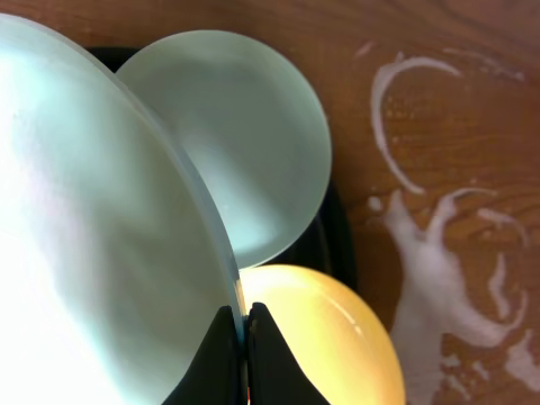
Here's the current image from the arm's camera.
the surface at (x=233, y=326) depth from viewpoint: 80 mm
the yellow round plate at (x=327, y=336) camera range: 303 mm
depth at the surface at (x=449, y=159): 400 mm
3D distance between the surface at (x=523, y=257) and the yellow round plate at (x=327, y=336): 258 mm
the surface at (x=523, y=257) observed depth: 419 mm
